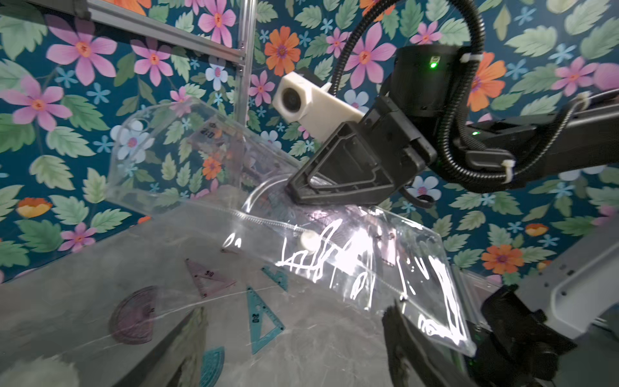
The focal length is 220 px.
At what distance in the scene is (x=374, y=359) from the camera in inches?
14.47

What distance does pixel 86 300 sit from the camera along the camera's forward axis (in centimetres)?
35.0

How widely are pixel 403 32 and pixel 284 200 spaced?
60.1 centimetres

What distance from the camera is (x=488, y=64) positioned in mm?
478

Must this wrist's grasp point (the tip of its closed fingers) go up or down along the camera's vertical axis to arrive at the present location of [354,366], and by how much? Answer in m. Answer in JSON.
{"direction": "down", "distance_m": 0.211}

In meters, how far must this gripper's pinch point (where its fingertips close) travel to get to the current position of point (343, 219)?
0.076

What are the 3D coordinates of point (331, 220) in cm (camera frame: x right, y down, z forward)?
(2.3, 1.7, 15.2)

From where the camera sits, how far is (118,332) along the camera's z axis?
32.0cm

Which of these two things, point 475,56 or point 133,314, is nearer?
point 475,56

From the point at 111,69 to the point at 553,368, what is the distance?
2.662 feet

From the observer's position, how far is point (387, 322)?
3.57 inches

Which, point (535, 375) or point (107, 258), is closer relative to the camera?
point (535, 375)

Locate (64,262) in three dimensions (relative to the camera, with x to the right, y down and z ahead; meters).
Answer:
(-0.432, 0.117, 0.397)

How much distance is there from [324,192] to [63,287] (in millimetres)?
480

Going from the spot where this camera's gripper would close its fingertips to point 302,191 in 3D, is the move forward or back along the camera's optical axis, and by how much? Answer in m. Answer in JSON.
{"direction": "forward", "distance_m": 0.053}

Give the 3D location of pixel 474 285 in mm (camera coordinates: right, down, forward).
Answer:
(491, 237, 604)

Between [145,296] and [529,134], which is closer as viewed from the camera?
[529,134]

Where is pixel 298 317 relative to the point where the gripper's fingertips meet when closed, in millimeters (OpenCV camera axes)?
(-2, 165, 311)

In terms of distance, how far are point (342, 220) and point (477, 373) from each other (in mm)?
445

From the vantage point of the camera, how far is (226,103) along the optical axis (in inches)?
27.48

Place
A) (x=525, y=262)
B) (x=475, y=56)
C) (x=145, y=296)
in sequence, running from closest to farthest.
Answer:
(x=475, y=56), (x=145, y=296), (x=525, y=262)

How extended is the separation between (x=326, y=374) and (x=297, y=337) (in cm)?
6.7

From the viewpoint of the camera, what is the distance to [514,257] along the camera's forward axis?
0.589 m

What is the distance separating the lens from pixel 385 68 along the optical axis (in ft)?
1.843

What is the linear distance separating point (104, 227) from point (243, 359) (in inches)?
16.29

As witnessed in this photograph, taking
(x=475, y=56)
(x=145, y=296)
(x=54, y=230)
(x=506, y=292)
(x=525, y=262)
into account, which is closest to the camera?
(x=475, y=56)

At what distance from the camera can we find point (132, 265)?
425mm
